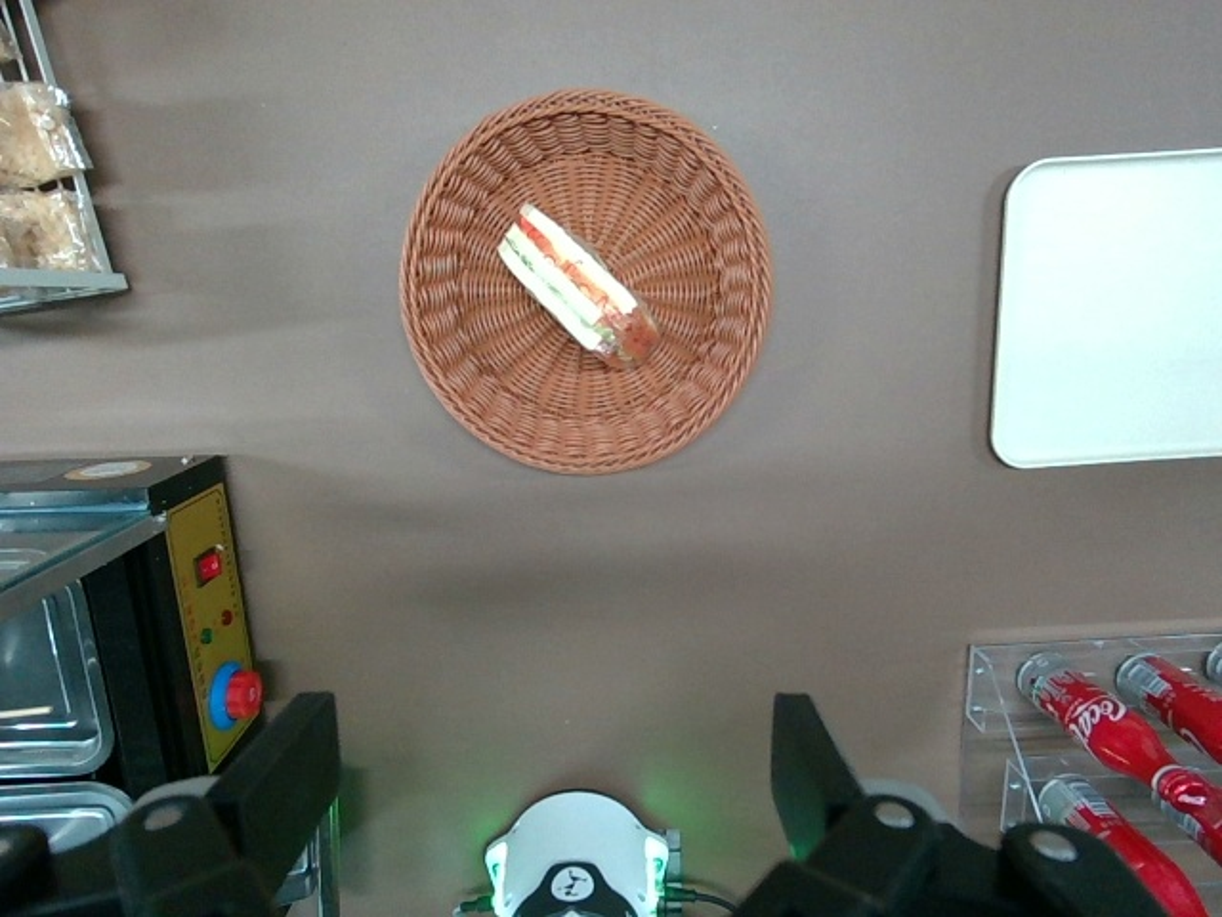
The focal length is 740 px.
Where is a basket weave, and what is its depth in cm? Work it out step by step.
Pixel: (625, 172)
Endpoints: (586, 90), (586, 472)
Size in the image = 472 - 90 = 382 px
True size ≈ 29.4 cm
Distance = focal length · true size / size in the image = 740 · 29.4 / 382 = 57.0 cm
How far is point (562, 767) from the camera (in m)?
0.75
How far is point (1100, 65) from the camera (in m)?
0.60
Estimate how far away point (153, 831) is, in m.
0.10
